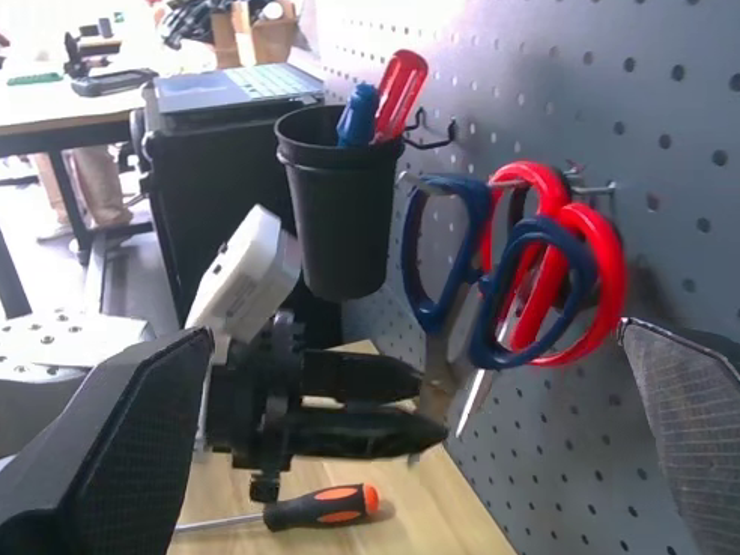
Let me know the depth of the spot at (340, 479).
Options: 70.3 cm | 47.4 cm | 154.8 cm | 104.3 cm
47.4 cm

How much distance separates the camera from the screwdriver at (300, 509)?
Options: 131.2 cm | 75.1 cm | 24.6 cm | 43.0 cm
43.0 cm

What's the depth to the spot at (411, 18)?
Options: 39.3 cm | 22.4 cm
39.3 cm

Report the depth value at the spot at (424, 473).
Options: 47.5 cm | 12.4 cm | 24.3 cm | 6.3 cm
47.5 cm

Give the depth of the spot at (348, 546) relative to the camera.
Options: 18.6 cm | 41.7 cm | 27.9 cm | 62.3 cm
41.7 cm

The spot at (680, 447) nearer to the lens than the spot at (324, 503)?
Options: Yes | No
Yes

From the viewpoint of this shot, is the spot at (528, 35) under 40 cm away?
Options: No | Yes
Yes

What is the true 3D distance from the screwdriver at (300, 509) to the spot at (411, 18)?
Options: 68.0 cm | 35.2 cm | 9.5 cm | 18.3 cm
35.2 cm

